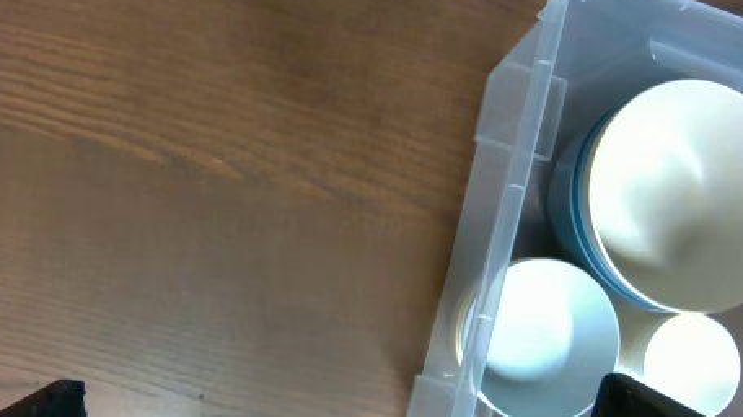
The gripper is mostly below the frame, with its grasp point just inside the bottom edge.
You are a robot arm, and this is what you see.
Which way must you shift to be aligned with the white bowl at pixel (690, 170): left or right?
=> right
For the fingers to point straight at the container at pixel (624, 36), how much horizontal and vertical travel is needed? Measure in inches. Digits only. Use signs: + is right and down.
=> 9, -1
How far in the gripper's pointing direction does the white bowl at pixel (690, 170) lie beyond the fingertips? Measure in inches. Digits only.
=> 13
After going 7 inches forward, am I still short of the container?
=> yes
